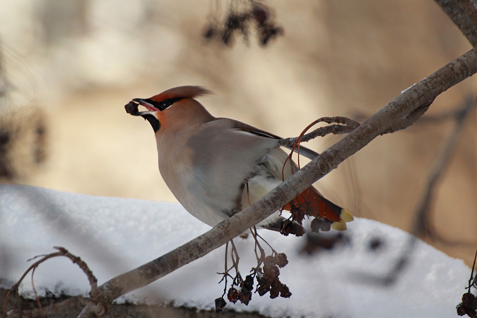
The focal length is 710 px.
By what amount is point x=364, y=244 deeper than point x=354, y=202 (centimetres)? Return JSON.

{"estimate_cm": 10.4}

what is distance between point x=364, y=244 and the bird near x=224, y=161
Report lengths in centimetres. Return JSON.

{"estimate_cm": 13.3}

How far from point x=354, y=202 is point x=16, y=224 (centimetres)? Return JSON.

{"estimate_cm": 24.4}

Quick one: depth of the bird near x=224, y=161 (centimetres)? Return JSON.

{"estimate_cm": 47.3}

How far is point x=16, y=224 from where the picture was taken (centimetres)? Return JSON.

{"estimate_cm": 50.8}

